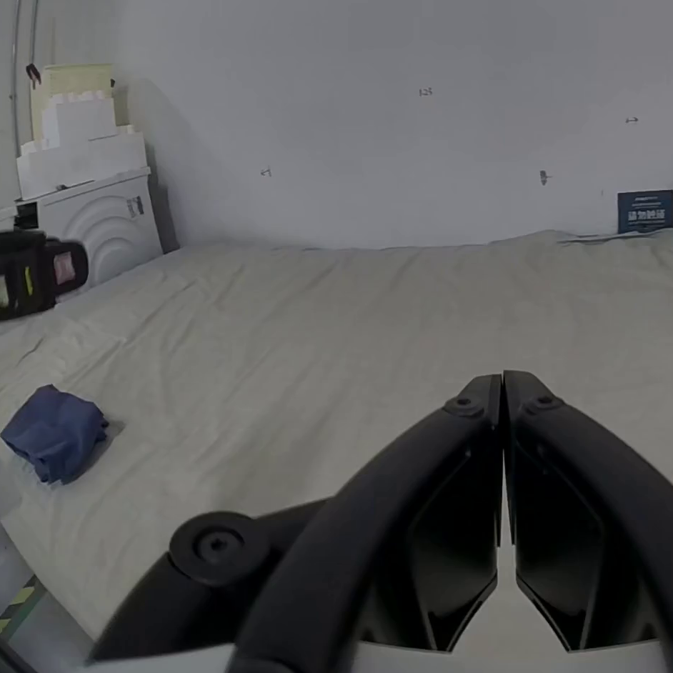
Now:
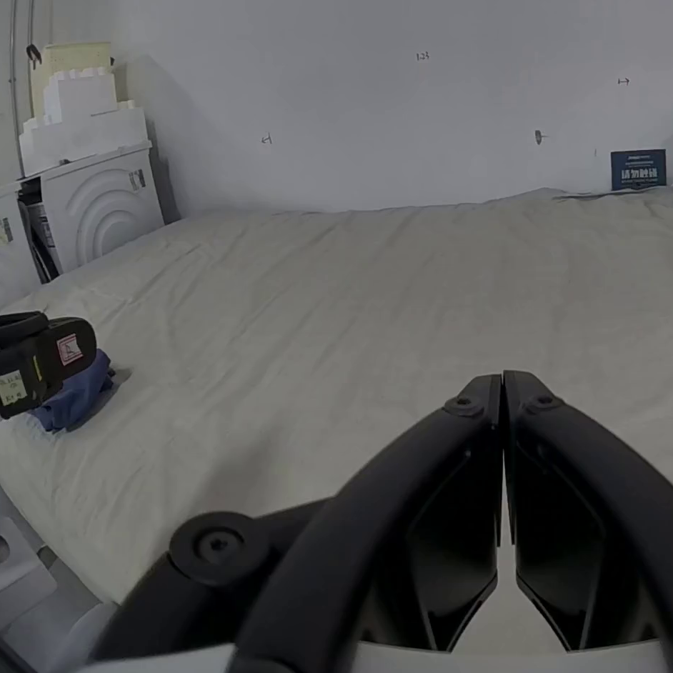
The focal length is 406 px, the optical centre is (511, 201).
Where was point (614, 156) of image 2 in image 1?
[621, 197]
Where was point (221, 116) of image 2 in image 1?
[220, 145]
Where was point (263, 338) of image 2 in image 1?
[258, 397]
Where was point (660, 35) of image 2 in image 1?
[669, 72]
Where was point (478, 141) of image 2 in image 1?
[481, 180]
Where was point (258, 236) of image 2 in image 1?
[256, 274]
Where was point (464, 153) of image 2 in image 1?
[467, 193]
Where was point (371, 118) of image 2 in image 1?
[372, 155]
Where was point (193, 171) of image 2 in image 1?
[193, 200]
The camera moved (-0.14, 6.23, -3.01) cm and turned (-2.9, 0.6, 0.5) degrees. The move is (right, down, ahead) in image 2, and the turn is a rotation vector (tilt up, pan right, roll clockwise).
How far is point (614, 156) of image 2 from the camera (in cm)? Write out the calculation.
Same point in image 1: (621, 197)
Lens distortion: small
Without the rotation = (621, 197) rotated by (2.9, -0.6, -0.5) degrees = (617, 176)
Disparity in y = 176 - 156 = 20 px
Pixels from centre = 176 - 201 = -25 px
Depth = (focal length × move down - pixels from centre × move ahead) / disparity = (406 × 6.23 - (-25) × (-3.01)) / 20 = (2529.38 - 75.25) / 20 = 2454.13 / 20 = 122.7 cm
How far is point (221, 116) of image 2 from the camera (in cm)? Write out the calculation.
Same point in image 1: (220, 145)
Lens distortion: too large to triangulate
Estimated depth ≈ 129.1 cm
